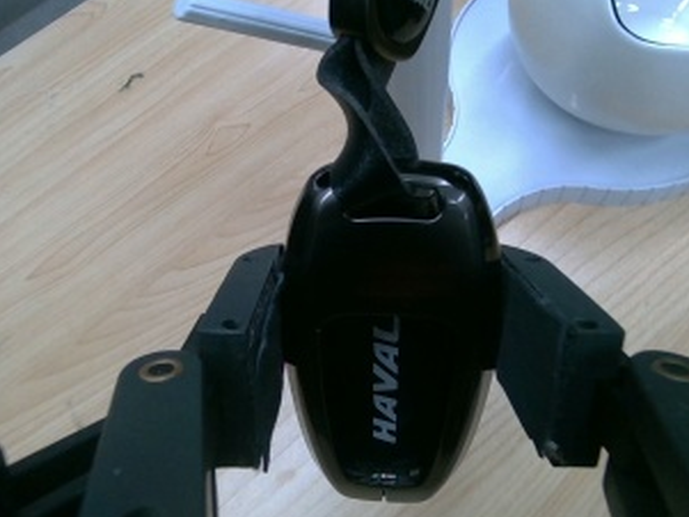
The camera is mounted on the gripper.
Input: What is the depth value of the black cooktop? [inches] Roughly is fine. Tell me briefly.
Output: I can't spot any black cooktop.
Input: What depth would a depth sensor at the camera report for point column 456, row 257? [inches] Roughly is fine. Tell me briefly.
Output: From where the picture was taken, point column 456, row 257 is about 4 in away.
